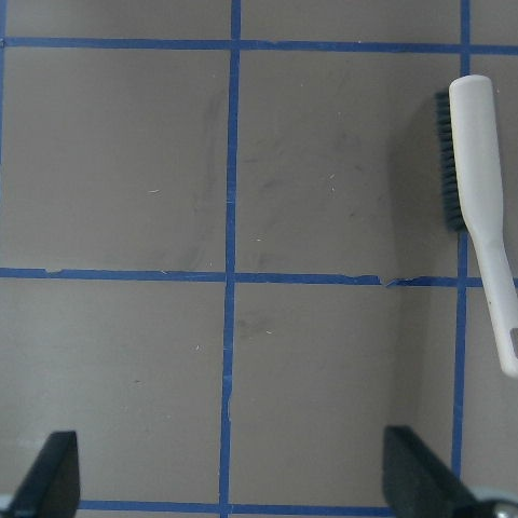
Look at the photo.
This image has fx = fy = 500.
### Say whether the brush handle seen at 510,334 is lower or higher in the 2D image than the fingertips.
higher

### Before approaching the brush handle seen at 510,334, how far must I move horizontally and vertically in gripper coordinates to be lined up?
262 mm to the right and 34 mm down

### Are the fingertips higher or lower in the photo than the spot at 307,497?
higher

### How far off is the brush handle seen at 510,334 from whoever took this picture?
432 mm

